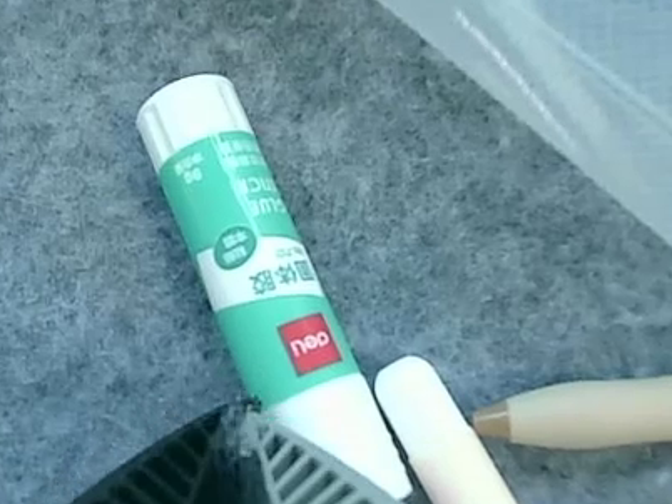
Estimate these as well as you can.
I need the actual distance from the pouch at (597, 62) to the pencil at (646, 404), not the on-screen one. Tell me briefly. About 5.9 centimetres, straight-line.
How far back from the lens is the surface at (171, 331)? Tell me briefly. Roughly 14.1 centimetres from the viewpoint.
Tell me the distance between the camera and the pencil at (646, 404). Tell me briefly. Approximately 12.2 centimetres.
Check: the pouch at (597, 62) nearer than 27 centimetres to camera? yes
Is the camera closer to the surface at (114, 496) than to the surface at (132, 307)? yes
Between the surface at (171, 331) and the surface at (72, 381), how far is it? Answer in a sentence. They're about 2.2 centimetres apart.
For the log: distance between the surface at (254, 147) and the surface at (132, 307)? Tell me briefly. Around 4.0 centimetres, point to point.
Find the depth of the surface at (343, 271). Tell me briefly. Depth: 13.9 centimetres.
